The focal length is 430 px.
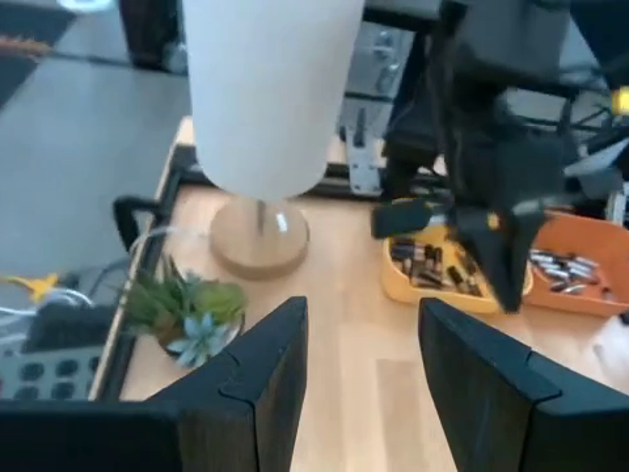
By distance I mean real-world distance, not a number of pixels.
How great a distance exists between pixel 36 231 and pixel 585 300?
1770 millimetres

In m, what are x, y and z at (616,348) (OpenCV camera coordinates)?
(0.448, 0.166, 0.603)

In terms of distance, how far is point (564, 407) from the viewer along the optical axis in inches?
2.10

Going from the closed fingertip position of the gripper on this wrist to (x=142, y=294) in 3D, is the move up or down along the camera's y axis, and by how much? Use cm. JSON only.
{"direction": "down", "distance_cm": 4.1}

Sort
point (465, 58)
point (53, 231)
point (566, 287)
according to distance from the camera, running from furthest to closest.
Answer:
point (53, 231)
point (566, 287)
point (465, 58)

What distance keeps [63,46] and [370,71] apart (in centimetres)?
173.5

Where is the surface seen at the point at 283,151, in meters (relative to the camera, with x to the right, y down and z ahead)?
(-0.030, -0.083, 0.421)

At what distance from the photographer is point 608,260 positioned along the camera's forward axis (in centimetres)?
66.8

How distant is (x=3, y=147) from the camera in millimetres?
1887

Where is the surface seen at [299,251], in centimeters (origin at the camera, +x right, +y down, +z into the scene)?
(-2.1, 2.2, 61.8)

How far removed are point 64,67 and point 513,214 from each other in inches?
104.47

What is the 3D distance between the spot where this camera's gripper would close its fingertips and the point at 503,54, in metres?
0.222

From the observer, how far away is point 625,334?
2.032 ft

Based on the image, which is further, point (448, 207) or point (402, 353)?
point (402, 353)

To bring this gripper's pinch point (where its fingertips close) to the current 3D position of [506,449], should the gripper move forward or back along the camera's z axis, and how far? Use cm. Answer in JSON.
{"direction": "back", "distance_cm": 4.5}

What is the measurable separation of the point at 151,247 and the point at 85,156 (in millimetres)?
1565

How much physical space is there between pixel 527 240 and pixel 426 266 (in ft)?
1.084

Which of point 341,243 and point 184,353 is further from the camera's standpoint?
point 341,243

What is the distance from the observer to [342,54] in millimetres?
368

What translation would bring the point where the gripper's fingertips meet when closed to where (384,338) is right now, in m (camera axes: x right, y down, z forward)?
(0.080, 0.119, 0.459)

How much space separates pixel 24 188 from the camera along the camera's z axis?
5.756 ft

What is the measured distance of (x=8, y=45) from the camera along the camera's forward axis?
2.384 m

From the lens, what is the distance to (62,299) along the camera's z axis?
1436mm

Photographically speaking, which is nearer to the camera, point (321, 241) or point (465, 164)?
point (465, 164)

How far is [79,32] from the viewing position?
256.9 cm

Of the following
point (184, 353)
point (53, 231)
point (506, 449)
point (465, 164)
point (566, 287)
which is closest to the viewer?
point (506, 449)

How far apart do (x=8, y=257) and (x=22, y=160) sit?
20.88 inches
